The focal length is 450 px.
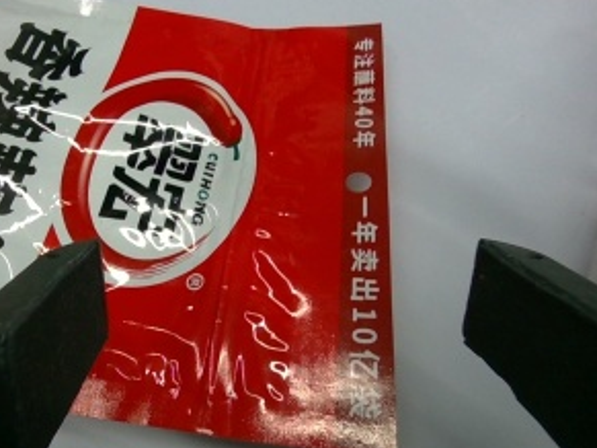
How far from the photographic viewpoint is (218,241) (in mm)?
132

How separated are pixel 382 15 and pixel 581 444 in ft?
0.607

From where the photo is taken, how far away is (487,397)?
0.132m

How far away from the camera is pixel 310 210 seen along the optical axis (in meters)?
0.139

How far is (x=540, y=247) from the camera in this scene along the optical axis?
162 mm

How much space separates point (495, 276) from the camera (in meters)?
0.090

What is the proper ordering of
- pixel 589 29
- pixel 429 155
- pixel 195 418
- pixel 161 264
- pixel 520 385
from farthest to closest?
pixel 589 29 → pixel 429 155 → pixel 161 264 → pixel 195 418 → pixel 520 385

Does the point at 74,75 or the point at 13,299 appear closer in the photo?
the point at 13,299

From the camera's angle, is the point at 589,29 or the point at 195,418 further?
the point at 589,29

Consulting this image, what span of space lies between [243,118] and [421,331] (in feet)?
0.303

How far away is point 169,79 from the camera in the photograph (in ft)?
0.535

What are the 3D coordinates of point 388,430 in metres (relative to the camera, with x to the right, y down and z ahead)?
(0.020, 0.047, 0.103)

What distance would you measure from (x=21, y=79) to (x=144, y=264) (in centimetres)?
8.6

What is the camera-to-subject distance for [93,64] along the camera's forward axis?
6.35 inches

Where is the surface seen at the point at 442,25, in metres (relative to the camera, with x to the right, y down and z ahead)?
(0.064, -0.089, 0.210)

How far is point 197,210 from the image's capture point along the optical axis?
0.137 m

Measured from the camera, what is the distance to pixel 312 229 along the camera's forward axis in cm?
13.5

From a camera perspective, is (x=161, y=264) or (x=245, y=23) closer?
(x=161, y=264)

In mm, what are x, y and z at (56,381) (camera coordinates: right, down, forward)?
(-39, 25, 67)

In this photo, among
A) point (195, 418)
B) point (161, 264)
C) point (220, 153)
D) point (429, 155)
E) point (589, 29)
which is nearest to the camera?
point (195, 418)

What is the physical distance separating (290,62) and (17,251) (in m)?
0.118

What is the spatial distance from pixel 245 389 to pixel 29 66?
13.7cm

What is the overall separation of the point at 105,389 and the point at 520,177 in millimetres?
159
